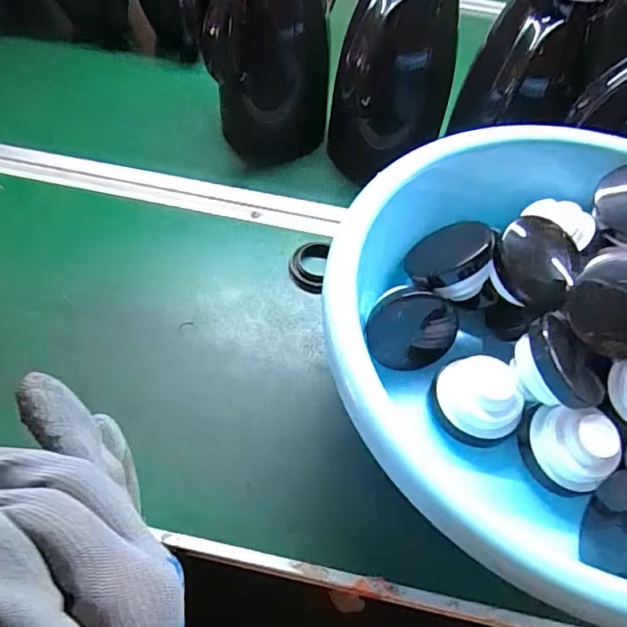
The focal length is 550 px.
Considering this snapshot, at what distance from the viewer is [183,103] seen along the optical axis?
0.691 meters

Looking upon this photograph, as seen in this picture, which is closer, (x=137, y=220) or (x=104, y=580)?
(x=104, y=580)

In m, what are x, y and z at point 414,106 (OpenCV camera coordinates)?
(0.111, -0.227, 0.607)

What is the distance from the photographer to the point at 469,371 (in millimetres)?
455

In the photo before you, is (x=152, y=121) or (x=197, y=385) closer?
(x=197, y=385)

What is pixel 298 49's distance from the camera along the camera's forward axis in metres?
0.644

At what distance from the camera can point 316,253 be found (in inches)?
21.89

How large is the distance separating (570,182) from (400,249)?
161 millimetres

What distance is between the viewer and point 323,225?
0.577 meters

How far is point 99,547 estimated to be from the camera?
181 mm

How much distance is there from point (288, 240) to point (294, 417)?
19.6cm

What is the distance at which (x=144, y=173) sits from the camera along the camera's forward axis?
1.934 ft

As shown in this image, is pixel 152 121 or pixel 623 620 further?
pixel 152 121

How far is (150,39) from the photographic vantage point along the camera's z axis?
2.444 ft

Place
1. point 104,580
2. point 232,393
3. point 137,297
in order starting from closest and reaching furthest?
point 104,580 → point 232,393 → point 137,297

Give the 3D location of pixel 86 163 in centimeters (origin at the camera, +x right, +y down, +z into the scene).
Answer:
(-24.6, -16.2, 59.2)

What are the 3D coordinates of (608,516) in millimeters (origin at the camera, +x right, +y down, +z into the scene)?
(219, 151, 403)

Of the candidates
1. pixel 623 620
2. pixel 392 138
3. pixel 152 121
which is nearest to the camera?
pixel 623 620

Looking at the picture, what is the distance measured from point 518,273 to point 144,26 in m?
0.578

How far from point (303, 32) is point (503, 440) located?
1.604 feet

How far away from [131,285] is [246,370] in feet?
0.505

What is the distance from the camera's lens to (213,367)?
0.485m

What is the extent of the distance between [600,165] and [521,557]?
34.5 cm
